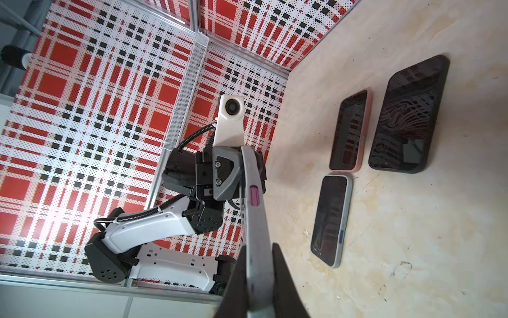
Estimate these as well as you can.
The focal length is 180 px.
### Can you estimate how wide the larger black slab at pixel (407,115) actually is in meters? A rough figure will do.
Approximately 0.08 meters

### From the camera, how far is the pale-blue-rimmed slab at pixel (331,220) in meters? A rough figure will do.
Approximately 0.33 meters

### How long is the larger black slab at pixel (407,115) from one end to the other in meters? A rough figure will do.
Approximately 0.15 meters

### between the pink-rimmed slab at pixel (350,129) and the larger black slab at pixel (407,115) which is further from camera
The pink-rimmed slab

